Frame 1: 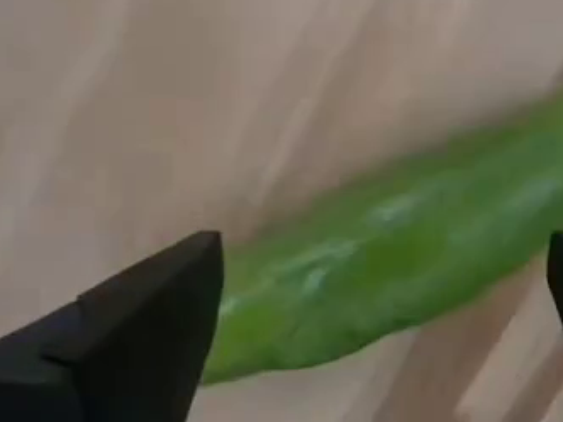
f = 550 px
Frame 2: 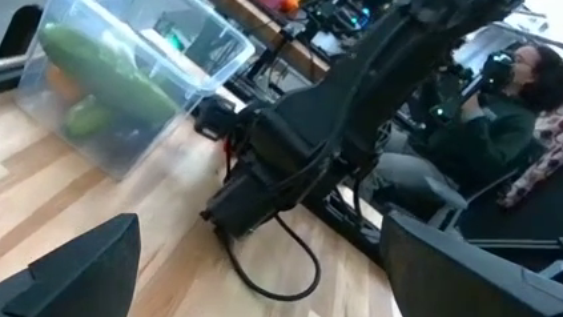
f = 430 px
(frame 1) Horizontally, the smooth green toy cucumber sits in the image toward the right.
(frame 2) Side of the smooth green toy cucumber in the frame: left.
